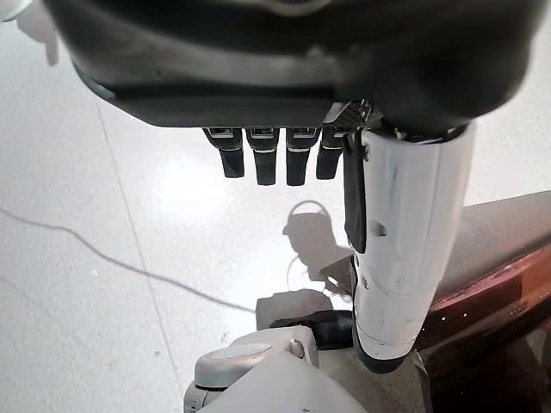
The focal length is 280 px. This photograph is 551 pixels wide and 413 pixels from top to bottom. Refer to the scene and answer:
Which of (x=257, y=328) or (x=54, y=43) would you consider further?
(x=54, y=43)

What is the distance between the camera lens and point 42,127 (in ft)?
2.061

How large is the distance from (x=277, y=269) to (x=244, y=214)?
0.400ft

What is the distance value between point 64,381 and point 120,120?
0.516m

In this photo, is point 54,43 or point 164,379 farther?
point 54,43

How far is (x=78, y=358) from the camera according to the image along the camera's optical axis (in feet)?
1.638

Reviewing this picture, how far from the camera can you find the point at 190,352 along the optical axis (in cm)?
48.2

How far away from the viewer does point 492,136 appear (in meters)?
0.504

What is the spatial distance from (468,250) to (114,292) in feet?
2.078

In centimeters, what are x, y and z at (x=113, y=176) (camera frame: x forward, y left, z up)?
(58.3, 35.4, 5.4)

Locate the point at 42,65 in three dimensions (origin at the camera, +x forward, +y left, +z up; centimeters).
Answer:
(67.5, 58.5, 33.5)

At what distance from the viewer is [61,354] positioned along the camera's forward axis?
50.4 centimetres

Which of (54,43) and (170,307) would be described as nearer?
(170,307)

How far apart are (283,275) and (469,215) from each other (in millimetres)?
339

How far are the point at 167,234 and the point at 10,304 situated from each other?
33.2 cm

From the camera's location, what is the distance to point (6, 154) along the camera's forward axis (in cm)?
61.9

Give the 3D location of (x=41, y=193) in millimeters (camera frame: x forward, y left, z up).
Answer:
(587, 508, 20)

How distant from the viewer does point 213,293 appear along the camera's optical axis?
50.4cm

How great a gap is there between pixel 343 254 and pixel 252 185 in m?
0.218

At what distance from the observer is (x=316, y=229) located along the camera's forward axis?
1.687 feet

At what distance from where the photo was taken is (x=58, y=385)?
19.35 inches
